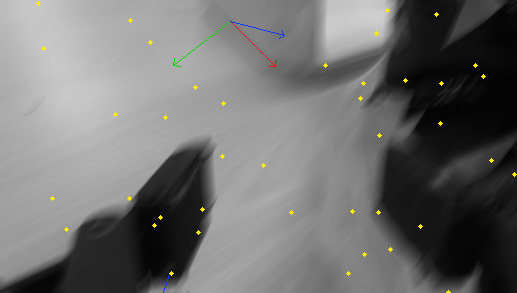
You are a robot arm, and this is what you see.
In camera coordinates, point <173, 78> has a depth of 27 centimeters.
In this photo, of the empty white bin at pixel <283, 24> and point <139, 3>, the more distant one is point <139, 3>.
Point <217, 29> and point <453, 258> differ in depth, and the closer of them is point <453, 258>.
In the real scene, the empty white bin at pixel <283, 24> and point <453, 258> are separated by 22 centimeters, point to point.
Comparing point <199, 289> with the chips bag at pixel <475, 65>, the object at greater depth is point <199, 289>.
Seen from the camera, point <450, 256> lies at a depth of 7 centimeters.
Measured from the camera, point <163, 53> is 30 centimeters away.
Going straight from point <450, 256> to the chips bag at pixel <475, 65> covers 10 centimeters.
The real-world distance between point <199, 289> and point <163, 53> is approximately 22 centimeters.
